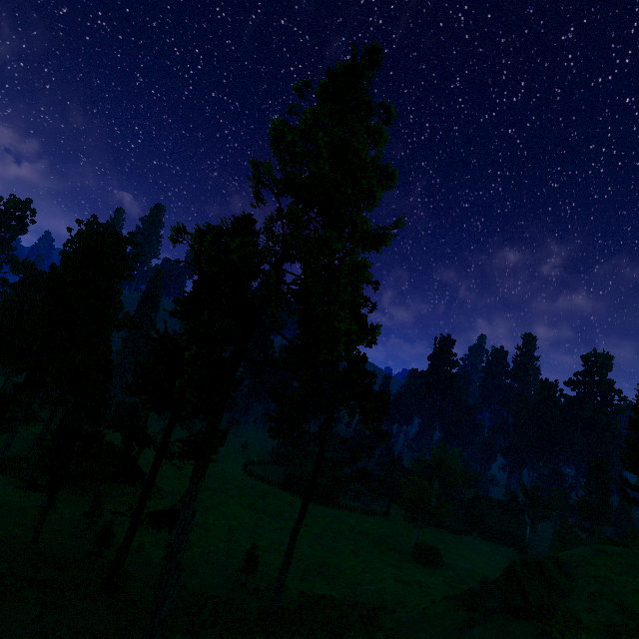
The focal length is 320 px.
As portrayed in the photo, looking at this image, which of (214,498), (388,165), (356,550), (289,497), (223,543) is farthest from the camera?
(289,497)

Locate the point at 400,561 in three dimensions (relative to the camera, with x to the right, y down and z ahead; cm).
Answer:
(1088, 3237, 4272)

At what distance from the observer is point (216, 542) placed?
3728 centimetres

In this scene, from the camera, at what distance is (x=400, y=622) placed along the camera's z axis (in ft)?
88.2

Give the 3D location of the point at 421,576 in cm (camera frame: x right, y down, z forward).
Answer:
(1218, 3060, 3803)

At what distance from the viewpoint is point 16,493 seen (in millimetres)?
36031

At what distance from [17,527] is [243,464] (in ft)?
150

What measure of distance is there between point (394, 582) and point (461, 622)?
1143 cm

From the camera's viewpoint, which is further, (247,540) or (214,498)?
(214,498)

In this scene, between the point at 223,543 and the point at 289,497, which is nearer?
the point at 223,543

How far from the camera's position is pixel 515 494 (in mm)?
73000

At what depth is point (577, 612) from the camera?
22.2 metres

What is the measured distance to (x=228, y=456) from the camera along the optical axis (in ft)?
247

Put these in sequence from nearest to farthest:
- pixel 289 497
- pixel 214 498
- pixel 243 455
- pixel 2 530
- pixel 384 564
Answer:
pixel 2 530, pixel 384 564, pixel 214 498, pixel 289 497, pixel 243 455

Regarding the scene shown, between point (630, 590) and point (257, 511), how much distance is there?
42490 millimetres

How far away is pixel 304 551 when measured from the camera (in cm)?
4012

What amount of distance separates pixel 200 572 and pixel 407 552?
3083 cm

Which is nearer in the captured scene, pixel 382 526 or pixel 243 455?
pixel 382 526

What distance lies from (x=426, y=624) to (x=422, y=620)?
16.9 inches

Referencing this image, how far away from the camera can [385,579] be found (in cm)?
3541

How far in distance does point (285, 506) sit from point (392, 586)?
23.0m

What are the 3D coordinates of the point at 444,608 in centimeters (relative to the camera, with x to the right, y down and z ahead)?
(1077, 2484, 2745)

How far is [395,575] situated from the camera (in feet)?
121
